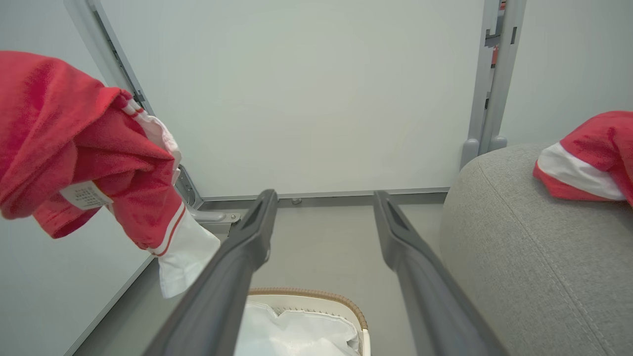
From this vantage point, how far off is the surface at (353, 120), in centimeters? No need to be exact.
Approximately 72 centimeters
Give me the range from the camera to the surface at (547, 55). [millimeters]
Approximately 540 millimeters
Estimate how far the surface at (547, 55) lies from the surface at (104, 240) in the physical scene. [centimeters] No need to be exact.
Approximately 120 centimeters
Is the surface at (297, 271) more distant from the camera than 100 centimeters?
No
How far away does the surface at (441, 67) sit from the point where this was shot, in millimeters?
Approximately 598 millimeters
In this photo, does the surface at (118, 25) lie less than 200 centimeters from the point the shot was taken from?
Yes
